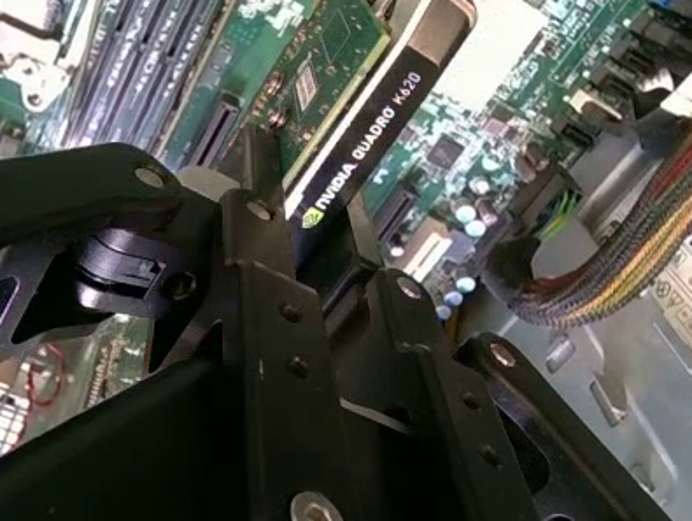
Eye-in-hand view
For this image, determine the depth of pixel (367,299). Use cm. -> 13 centimetres.
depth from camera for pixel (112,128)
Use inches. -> 10 inches.
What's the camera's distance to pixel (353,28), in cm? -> 13 centimetres.
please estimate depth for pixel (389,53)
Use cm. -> 12 centimetres.
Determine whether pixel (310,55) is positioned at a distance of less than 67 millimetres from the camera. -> No.
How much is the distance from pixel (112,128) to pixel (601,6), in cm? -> 19 centimetres.
